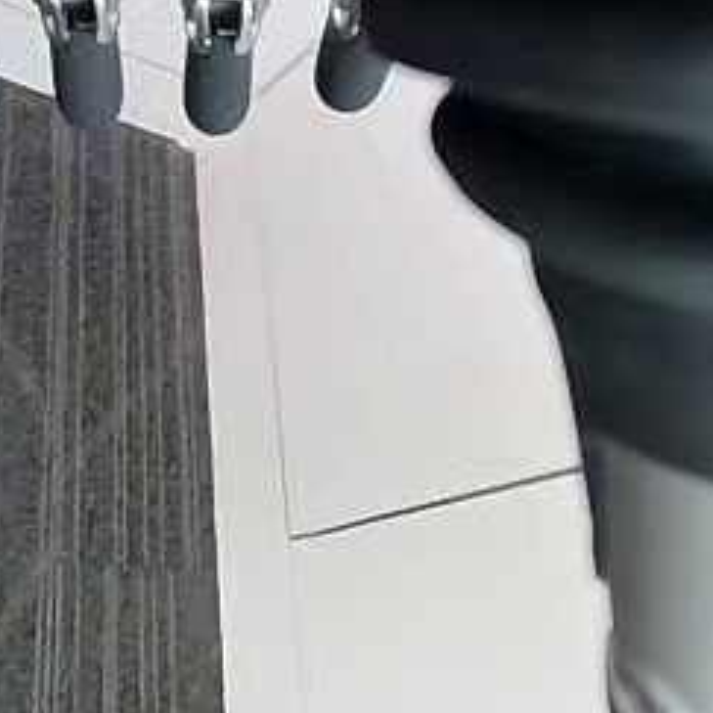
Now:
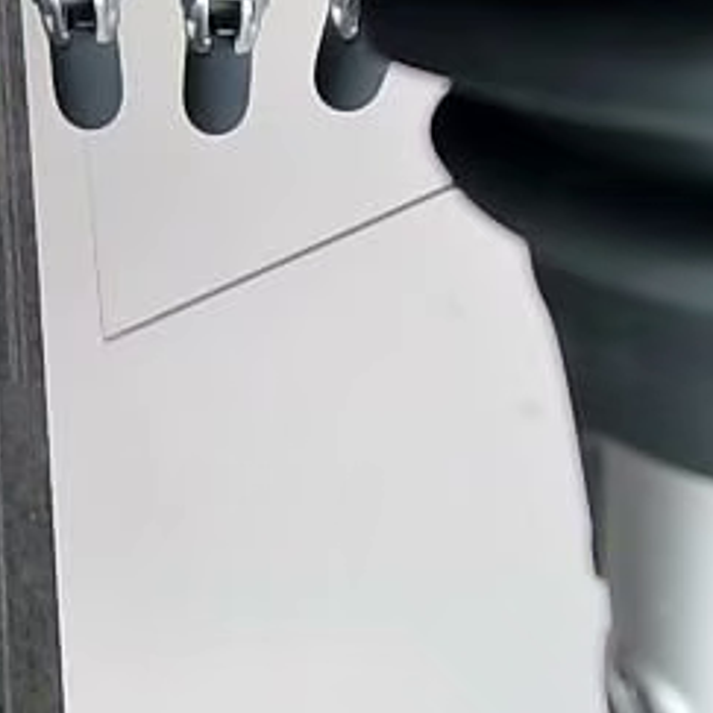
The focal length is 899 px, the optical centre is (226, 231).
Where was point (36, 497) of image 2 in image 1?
[208, 699]
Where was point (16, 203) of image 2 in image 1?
[191, 383]
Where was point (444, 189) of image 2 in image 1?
hidden
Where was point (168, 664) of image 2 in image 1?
out of view
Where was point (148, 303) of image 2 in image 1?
[339, 501]
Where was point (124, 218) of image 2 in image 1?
[311, 409]
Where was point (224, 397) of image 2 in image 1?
[435, 615]
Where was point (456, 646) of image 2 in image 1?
out of view
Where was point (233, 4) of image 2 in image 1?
on the gripper
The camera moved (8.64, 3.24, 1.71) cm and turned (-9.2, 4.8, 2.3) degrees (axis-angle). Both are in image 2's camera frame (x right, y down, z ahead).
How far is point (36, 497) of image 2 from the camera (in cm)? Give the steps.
Match in image 1: (208, 699)
Lens distortion: small
Corrected for the turn = (208, 699) rotated by (9.2, -4.8, -2.3) degrees = (151, 532)
Parallax in x = 151 - 36 = 115 px
Pixels from centre = 151 - 226 = -75 px
Depth = (focal length × move right - pixels from centre × move ahead) / parallax = (899 × 8.64 - (-75) × 1.71) / 115 = (7767.36 - (-128.25)) / 115 = 7895.61 / 115 = 68.7 cm
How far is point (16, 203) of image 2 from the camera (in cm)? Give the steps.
Match in image 1: (191, 383)
Lens distortion: small
Corrected for the turn = (191, 383) rotated by (9.2, -4.8, -2.3) degrees = (119, 240)
Parallax in x = 119 - 16 = 103 px
Pixels from centre = 119 - 226 = -107 px
Depth = (focal length × move right - pixels from centre × move ahead) / parallax = (899 × 8.64 - (-107) × 1.71) / 103 = (7767.36 - (-182.97)) / 103 = 7950.33 / 103 = 77.2 cm
